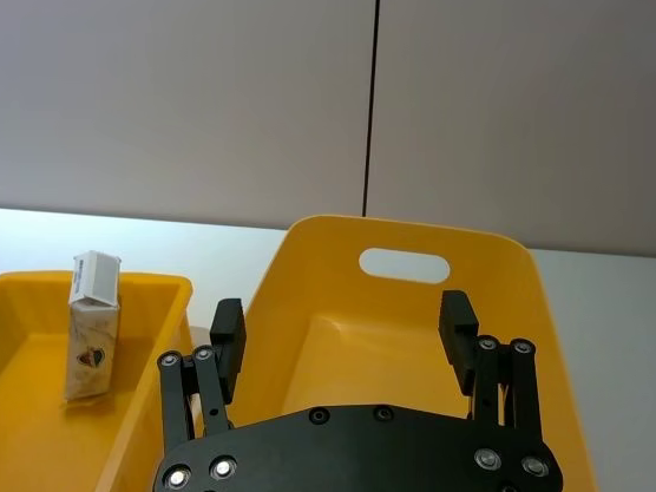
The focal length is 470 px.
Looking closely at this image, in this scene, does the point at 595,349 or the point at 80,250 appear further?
the point at 80,250

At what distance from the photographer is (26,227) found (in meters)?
0.585

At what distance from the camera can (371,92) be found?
48.0 centimetres

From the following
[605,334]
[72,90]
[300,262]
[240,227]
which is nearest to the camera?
[300,262]

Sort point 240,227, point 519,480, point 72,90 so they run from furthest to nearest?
point 240,227
point 72,90
point 519,480

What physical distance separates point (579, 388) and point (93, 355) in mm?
404

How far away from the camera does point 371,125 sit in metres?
0.504

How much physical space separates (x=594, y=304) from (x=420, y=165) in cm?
23.6

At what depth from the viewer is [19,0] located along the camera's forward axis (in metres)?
0.454

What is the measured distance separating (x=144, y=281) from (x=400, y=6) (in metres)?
0.339

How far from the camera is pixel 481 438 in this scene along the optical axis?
0.375 feet

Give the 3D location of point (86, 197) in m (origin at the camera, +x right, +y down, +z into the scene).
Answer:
(-0.318, -0.064, 0.605)

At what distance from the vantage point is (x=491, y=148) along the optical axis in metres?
0.499

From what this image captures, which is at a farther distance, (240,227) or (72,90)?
(240,227)

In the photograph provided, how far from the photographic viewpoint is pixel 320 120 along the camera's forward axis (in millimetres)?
504

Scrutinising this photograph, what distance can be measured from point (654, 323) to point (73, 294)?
0.533 m

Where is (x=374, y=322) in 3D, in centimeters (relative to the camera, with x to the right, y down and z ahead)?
(4.6, 7.6, 46.1)

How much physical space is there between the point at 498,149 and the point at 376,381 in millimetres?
279

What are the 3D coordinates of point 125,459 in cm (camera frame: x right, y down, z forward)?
(-12.2, 12.8, 27.7)

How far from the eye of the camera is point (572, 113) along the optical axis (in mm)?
459

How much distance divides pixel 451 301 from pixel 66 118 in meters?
0.531

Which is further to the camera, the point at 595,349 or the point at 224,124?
the point at 224,124

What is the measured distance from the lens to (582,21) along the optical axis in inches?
15.83
